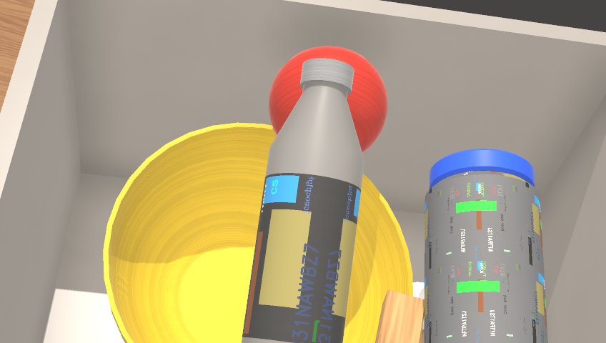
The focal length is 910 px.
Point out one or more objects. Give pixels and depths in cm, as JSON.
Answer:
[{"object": "bottle", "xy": [308, 216], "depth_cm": 48.2}]

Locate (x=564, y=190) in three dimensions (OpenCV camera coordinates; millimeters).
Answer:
(201, 14, 698)

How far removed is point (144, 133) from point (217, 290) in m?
0.151

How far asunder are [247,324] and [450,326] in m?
0.117

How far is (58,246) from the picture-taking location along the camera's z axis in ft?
2.222

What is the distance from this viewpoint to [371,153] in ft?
2.330

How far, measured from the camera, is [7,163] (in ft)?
1.573

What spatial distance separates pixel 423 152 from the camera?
2.317ft

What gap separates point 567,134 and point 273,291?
31.1 cm

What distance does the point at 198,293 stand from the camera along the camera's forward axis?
0.613 metres

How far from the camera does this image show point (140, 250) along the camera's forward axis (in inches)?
23.24

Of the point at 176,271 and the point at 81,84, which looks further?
the point at 81,84

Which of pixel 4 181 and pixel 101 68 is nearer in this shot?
pixel 4 181

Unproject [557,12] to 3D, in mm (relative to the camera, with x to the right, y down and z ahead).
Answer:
(341, -213, 1219)

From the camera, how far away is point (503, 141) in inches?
27.25

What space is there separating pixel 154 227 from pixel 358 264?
14.1cm

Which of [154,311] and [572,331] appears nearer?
[154,311]

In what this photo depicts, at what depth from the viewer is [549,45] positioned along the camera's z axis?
1.999 ft
